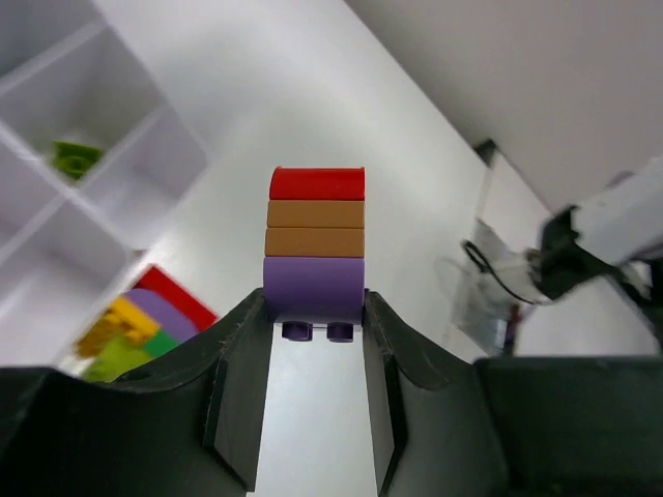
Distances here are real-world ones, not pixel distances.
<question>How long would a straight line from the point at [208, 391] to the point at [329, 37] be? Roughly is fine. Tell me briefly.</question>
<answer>The distance is about 587 mm.</answer>
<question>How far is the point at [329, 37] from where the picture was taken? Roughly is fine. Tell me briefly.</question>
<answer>Its depth is about 564 mm.</answer>
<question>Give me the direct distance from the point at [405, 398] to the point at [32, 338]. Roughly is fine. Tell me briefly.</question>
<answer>About 284 mm apart.</answer>
